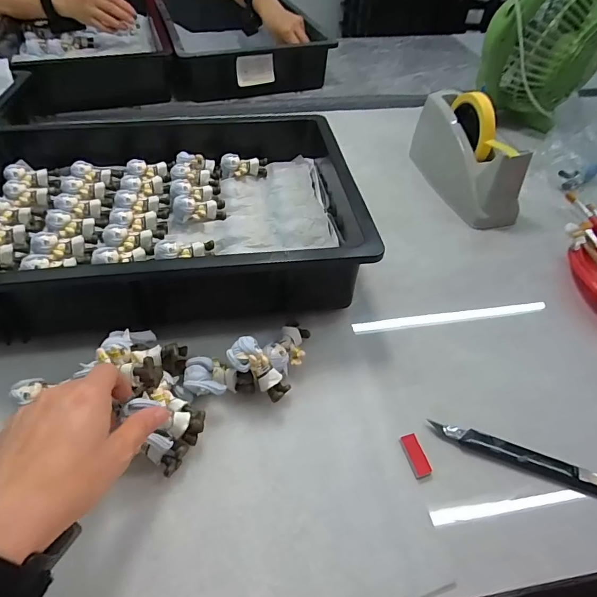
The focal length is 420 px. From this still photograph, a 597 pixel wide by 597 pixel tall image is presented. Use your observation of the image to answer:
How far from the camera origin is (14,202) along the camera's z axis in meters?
0.497

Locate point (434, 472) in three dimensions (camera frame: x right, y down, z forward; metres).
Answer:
(0.111, 0.143, 0.340)

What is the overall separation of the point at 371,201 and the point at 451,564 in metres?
0.417

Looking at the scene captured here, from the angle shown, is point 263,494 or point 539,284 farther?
point 539,284

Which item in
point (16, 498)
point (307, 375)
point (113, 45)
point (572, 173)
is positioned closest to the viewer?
point (16, 498)

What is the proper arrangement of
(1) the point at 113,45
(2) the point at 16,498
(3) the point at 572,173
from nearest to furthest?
1. (2) the point at 16,498
2. (3) the point at 572,173
3. (1) the point at 113,45

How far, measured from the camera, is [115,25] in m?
0.835

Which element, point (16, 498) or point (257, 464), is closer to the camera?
point (16, 498)

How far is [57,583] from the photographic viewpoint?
11.03 inches

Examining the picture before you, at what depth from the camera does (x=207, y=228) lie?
0.502 meters

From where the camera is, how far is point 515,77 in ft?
2.402

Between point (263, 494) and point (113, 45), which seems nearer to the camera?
point (263, 494)

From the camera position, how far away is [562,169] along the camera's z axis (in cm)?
63.0

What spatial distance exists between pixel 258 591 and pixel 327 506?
7.2 centimetres

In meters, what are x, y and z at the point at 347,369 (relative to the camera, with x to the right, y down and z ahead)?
(0.047, 0.069, 0.399)

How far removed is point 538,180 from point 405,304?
12.29 inches

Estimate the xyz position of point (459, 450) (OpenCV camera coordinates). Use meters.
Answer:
(0.136, 0.128, 0.352)

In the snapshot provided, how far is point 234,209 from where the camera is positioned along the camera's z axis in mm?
527

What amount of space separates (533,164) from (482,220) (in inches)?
7.53

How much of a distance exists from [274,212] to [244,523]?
1.136 feet

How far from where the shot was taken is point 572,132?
68.2cm

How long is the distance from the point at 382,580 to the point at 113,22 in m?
1.022

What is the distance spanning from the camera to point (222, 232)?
49.0 centimetres
